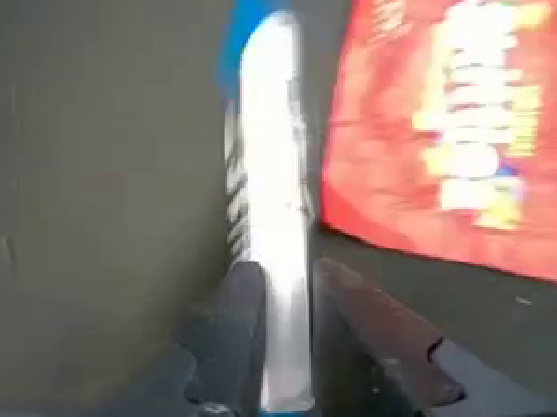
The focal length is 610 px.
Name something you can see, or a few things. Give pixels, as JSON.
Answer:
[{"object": "slim white-and-blue candy bar", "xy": [271, 181]}]

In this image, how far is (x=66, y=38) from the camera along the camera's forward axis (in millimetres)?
163

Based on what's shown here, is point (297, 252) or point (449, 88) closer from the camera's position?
point (297, 252)

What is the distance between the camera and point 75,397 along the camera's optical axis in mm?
154

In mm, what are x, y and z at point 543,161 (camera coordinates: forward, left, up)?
(173, -71, 13)

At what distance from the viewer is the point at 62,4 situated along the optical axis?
0.164 meters

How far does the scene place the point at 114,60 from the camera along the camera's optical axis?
0.164m

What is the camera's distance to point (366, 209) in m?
0.163

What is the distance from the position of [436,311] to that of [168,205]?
3.03 inches

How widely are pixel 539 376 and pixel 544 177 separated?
5.3 cm

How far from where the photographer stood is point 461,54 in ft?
0.566

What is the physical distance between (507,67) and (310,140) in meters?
0.059

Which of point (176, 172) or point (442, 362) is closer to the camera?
point (442, 362)

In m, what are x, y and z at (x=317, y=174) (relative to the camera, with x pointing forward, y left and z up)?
(0.167, -0.010, 0.009)

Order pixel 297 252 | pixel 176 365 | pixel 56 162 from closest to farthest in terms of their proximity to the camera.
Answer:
1. pixel 176 365
2. pixel 297 252
3. pixel 56 162

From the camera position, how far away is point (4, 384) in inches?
6.01

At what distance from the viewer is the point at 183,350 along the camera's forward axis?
0.233ft

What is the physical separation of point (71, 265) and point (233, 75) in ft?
0.225
